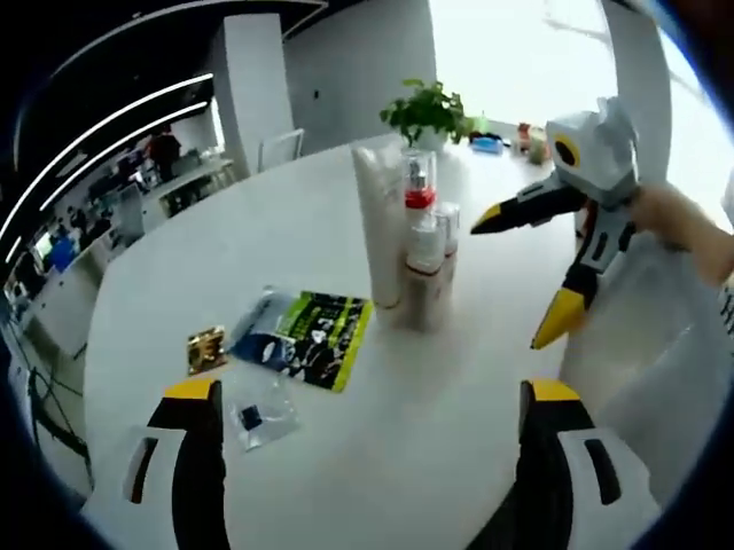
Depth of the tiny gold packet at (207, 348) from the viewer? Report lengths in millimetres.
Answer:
245
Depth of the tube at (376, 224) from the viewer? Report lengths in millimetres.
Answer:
179
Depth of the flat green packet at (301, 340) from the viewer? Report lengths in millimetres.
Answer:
251
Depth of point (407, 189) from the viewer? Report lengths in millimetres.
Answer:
210
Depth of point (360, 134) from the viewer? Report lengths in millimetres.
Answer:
2691
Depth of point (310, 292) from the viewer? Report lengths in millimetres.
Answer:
312
